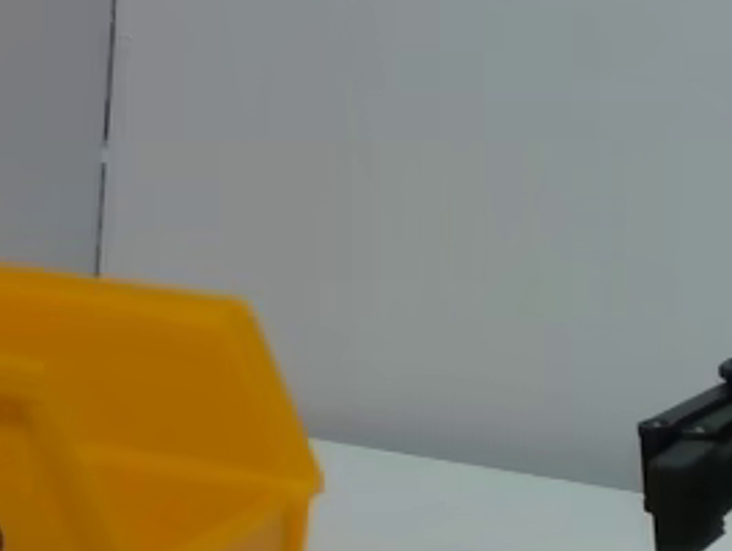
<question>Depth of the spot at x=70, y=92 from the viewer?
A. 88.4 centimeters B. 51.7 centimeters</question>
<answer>A. 88.4 centimeters</answer>
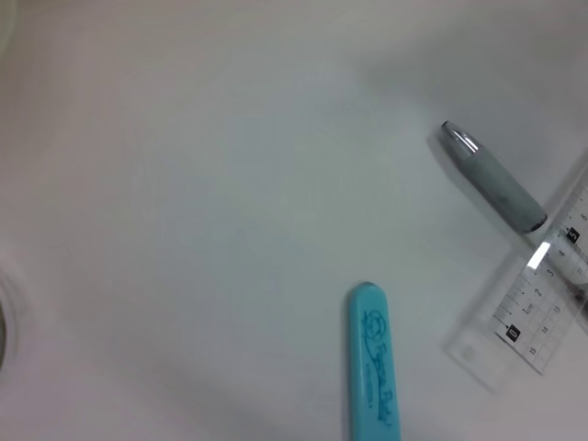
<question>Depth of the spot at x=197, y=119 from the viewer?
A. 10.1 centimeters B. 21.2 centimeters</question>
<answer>B. 21.2 centimeters</answer>
